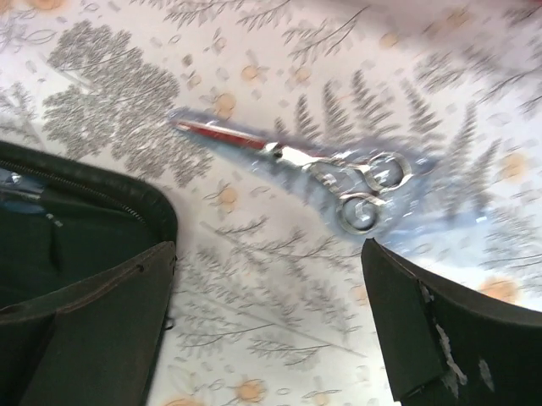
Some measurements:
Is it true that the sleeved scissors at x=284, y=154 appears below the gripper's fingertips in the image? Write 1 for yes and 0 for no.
0
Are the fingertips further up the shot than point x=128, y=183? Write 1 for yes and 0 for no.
0
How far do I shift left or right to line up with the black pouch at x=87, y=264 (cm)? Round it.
12 centimetres left
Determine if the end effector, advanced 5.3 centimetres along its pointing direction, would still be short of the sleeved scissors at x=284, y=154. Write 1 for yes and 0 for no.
1
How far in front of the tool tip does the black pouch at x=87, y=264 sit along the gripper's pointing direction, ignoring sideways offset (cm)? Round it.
3 centimetres
